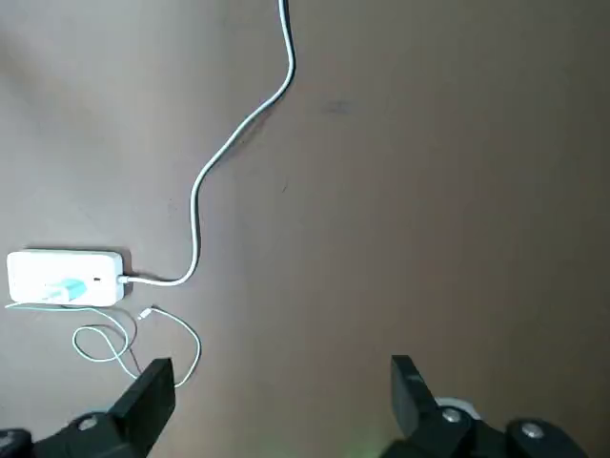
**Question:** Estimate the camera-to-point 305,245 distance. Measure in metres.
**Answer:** Looks like 0.627 meters.

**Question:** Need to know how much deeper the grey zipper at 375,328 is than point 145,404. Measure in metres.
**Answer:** I can't answer that: there isn't a grey zipper in the photo.

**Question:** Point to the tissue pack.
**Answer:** The camera can't see the tissue pack from here.

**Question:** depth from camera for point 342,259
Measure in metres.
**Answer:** Estimated at 0.629 meters.

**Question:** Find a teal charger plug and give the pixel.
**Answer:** 66,291

